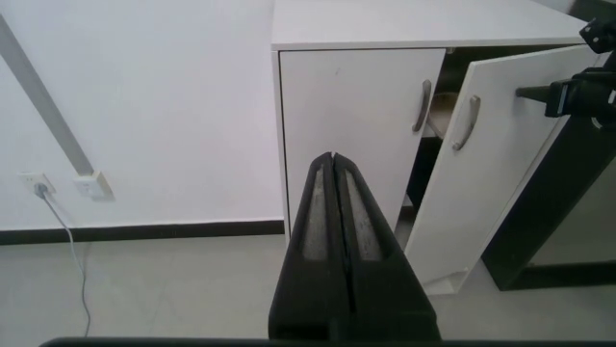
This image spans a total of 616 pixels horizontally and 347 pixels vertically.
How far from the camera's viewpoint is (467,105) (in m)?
0.425

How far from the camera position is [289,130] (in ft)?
1.558

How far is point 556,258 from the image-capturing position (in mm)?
843

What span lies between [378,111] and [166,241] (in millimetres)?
854

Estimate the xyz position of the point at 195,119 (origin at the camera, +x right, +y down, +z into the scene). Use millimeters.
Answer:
(-263, -140, 756)

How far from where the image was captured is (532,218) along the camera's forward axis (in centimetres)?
74.5

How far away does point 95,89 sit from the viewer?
0.694 m

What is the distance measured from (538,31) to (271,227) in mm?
825

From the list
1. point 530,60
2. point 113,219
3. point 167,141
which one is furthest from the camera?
point 113,219

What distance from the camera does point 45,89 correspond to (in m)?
0.688

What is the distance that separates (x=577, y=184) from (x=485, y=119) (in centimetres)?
34.0

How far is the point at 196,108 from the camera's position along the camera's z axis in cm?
73.7

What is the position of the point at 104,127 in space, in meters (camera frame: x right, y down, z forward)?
(-0.486, -0.121, 0.760)

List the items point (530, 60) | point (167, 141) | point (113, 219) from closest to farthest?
point (530, 60)
point (167, 141)
point (113, 219)

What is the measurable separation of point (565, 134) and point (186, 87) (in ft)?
2.677

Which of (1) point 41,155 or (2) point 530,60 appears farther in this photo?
(1) point 41,155

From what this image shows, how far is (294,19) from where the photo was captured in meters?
0.456

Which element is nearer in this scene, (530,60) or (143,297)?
(530,60)

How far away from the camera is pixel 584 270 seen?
906 mm

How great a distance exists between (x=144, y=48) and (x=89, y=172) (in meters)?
0.402

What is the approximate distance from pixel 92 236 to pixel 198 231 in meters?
0.342

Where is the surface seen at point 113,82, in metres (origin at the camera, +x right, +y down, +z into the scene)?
(-0.420, -0.208, 0.686)

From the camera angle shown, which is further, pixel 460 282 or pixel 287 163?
pixel 460 282
